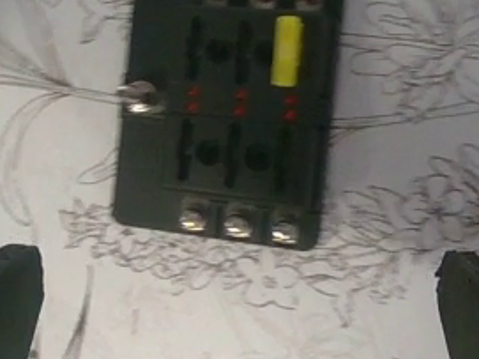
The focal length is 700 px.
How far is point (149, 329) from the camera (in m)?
0.236
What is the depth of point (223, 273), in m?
0.229
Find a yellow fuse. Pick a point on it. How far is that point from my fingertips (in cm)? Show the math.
Where the fingertips would meet: at (223, 265), depth ≈ 14.9 cm
Yellow fuse: at (288, 27), depth ≈ 19.2 cm
Ahead = object depth - fingertip depth = 19.2 - 14.9 = 4.3 cm
Right of the fingertips ≈ 1.7 cm
Down from the fingertips ≈ -6.0 cm
Distance = √(ahead² + right² + down²) = √(4.3² + 1.7² + (-6.0)²) = 7.6 cm
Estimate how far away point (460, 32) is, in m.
0.207
